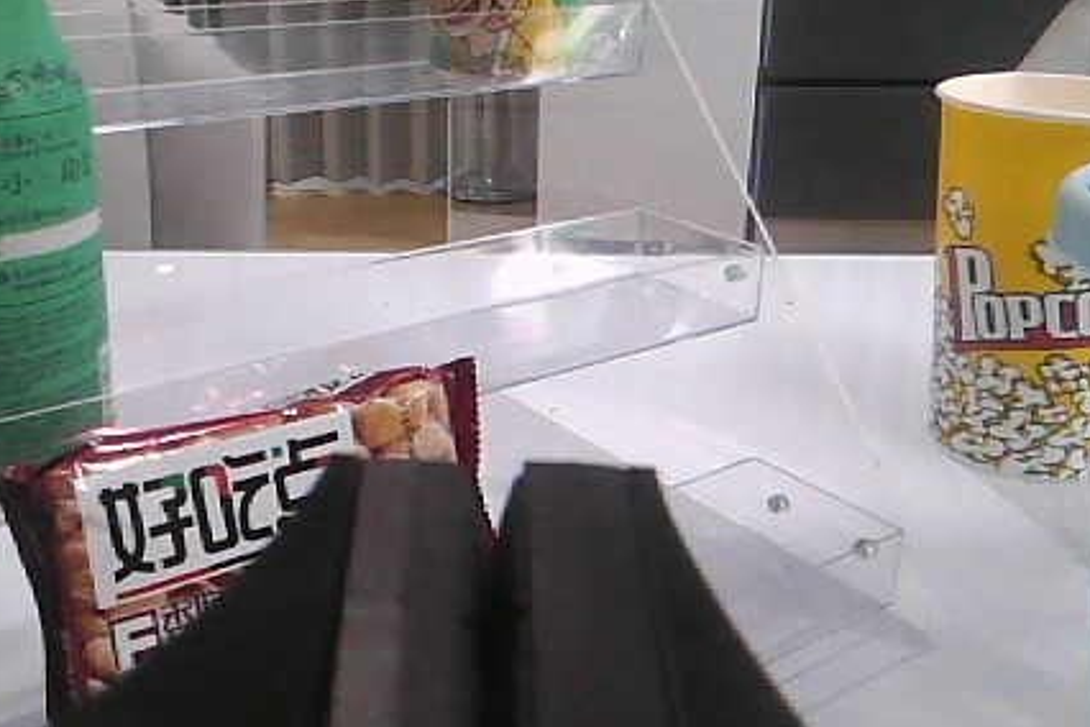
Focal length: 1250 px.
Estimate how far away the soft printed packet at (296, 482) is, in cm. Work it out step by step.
Actual size: about 13.8 cm
Edges: (34, 592), (476, 407)
Size in pixels = sqrt((476 - 34)^2 + (592 - 407)^2) = 479 px
Distance = focal length * actual size / size in pixels = 1250 * 13.8 / 479 = 36.0 cm
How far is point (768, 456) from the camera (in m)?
0.626
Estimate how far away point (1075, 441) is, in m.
0.590
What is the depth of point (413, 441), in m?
0.378
